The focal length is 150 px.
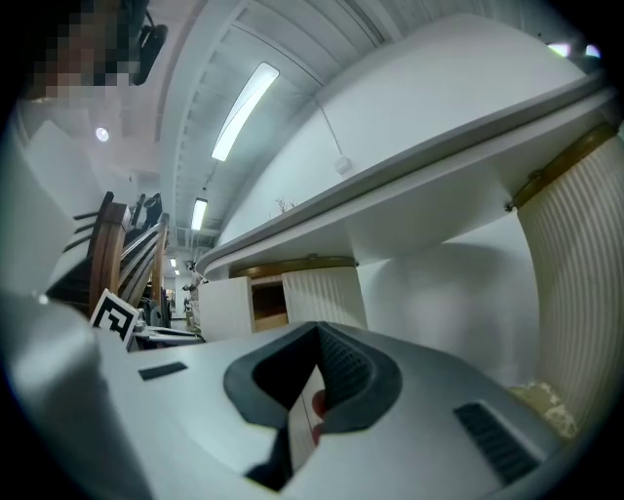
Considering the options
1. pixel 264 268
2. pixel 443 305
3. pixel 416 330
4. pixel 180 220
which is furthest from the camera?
pixel 180 220

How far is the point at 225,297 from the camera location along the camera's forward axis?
218 millimetres

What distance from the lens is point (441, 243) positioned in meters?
0.478

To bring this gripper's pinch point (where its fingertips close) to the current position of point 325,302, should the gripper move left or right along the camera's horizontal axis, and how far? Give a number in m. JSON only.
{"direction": "right", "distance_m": 0.026}

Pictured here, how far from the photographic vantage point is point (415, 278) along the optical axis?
54.0cm

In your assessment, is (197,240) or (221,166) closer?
(221,166)

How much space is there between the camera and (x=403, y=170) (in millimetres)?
113

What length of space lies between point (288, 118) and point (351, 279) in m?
2.058

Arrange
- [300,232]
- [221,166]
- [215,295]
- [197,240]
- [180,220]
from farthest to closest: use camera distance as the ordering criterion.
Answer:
[197,240] → [180,220] → [221,166] → [215,295] → [300,232]

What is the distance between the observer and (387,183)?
0.416 feet

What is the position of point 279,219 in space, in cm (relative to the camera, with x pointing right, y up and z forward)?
(-4.5, 3.7, 17.6)

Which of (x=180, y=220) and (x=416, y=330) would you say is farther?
(x=180, y=220)

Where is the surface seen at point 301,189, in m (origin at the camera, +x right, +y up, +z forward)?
(-0.109, 0.468, 1.104)

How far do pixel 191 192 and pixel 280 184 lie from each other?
2.245m

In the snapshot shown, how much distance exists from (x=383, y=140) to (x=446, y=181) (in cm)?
79.7

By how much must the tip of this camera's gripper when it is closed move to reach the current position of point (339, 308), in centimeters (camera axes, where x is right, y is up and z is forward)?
(5.8, -7.0, 18.9)

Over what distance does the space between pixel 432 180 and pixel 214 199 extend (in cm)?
343.6

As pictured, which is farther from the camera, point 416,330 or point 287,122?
point 287,122

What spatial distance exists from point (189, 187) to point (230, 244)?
3052 millimetres

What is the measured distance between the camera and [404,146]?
571mm

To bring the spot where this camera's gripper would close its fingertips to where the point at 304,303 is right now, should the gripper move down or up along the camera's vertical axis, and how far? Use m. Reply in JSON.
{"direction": "down", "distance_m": 0.048}

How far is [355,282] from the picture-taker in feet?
1.185

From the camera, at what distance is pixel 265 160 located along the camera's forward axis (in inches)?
69.08

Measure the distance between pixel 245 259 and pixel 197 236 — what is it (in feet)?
14.665

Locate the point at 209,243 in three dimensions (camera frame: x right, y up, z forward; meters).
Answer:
(-3.328, 0.184, 4.009)

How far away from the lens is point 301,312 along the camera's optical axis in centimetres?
26.0

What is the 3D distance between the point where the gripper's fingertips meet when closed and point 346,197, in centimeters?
12.0
